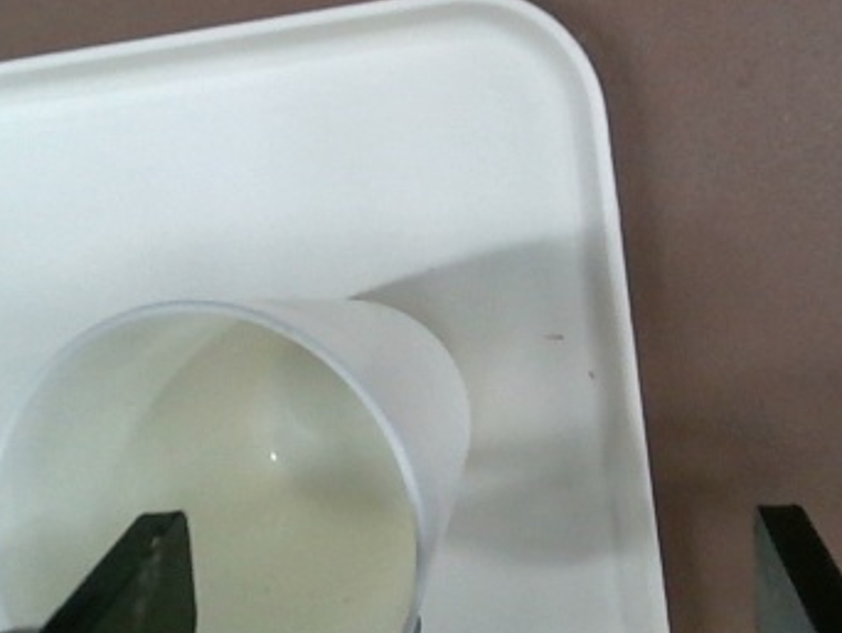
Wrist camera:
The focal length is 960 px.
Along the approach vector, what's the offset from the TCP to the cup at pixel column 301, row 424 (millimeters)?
about 68 mm
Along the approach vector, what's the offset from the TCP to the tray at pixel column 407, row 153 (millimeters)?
about 76 mm
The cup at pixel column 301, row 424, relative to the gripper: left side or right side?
left
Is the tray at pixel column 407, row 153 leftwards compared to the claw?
yes
